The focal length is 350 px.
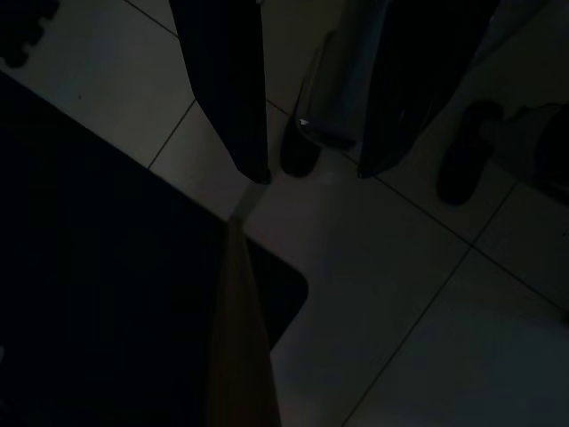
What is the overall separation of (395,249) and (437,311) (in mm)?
143

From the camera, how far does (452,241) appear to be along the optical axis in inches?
24.49

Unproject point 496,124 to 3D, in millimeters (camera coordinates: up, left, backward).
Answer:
(147, -328, -542)

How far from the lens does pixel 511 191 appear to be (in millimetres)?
608

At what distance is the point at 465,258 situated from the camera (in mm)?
625

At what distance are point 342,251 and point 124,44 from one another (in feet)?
1.674

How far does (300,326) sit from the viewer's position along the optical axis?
25.27 inches

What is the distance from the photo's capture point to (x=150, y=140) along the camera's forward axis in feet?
1.967

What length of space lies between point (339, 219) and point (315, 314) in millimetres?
179

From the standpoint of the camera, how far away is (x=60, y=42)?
583 mm

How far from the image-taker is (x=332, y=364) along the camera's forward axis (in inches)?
25.80

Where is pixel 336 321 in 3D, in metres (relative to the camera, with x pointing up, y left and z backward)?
(-0.186, -0.094, -0.643)

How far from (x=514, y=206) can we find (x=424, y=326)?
0.265m

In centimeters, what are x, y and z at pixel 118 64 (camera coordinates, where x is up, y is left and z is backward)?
(26.0, 27.9, -58.6)

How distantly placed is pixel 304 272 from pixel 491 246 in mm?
335

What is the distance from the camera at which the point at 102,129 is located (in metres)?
0.598

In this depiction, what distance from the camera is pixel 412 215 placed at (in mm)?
616

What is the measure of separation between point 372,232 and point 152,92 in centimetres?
44.5
